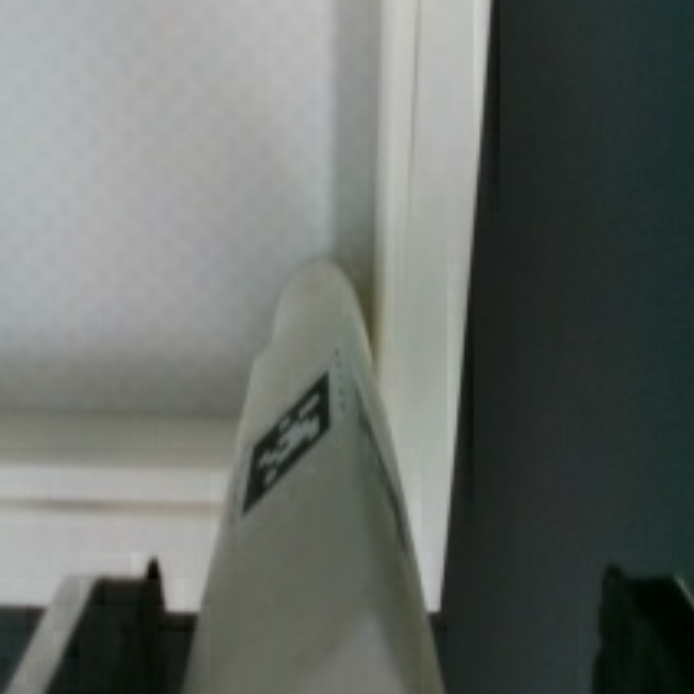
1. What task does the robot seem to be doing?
Placing or fitting a white part at a panel's corner
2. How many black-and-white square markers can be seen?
There is one black-and-white marker.
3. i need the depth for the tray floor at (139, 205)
The distance between the lens and the tray floor at (139, 205) is 17.7 centimetres.
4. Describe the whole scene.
A long white part with a black-and-white marker on it points toward the inside corner of a pale panel with a raised white rim. A dark surface lies to the right, and dark gripper fingertips show at the bottom left and bottom right edges.
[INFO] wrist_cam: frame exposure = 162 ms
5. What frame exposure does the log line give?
162 ms
